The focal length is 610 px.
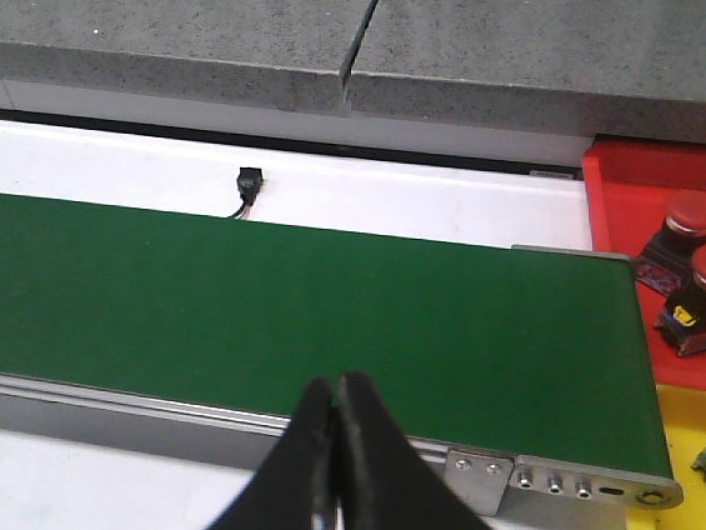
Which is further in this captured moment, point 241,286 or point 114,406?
point 241,286

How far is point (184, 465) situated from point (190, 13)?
438mm

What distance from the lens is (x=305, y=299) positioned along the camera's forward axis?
38.8 centimetres

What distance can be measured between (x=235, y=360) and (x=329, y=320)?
0.06 meters

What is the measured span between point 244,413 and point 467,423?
12.0cm

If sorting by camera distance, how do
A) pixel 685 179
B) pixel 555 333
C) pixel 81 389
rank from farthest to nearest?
pixel 685 179
pixel 555 333
pixel 81 389

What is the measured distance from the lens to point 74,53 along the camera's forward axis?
56.5 centimetres

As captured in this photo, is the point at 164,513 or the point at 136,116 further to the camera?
the point at 136,116

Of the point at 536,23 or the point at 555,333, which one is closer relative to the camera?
the point at 555,333

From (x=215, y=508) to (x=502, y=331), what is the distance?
201mm

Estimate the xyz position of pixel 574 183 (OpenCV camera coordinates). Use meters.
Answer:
(0.202, -0.075, 0.571)

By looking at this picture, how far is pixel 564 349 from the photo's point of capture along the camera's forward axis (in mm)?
362

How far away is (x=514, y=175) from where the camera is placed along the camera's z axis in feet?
1.90

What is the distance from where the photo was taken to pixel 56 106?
0.63 meters

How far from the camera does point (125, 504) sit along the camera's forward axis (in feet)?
1.22

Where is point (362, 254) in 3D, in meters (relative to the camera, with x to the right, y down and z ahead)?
(0.007, -0.007, 0.413)

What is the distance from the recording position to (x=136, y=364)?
1.166ft

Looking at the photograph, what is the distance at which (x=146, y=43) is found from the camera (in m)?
0.56

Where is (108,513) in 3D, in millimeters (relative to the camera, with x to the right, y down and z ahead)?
(-146, 148, 367)

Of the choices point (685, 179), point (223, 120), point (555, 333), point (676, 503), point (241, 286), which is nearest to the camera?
point (676, 503)

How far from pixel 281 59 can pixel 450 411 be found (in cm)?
35.2

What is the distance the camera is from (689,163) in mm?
539

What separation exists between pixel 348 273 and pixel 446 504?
1.084ft
